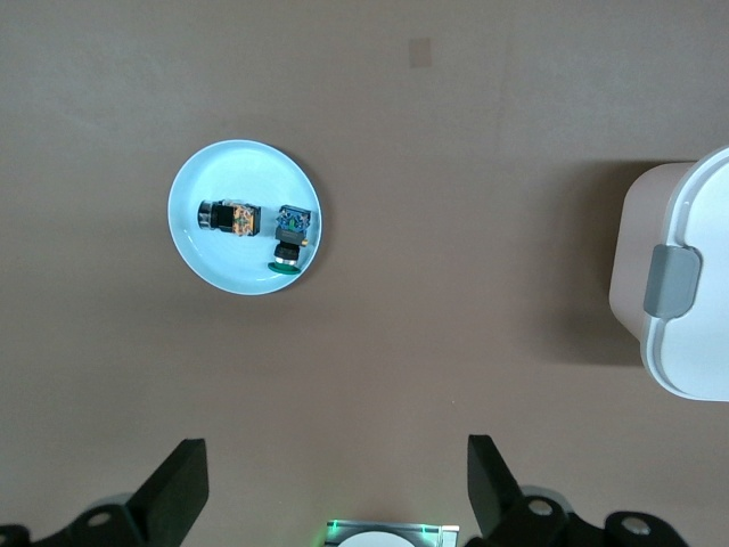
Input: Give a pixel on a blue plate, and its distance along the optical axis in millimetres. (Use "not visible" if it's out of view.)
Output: (234, 264), 550 mm
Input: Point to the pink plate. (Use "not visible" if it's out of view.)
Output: not visible
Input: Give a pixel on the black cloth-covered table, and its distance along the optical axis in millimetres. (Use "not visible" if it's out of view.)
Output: not visible
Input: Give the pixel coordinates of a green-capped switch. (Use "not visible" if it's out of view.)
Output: (291, 242)
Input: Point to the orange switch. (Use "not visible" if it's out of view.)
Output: (226, 217)
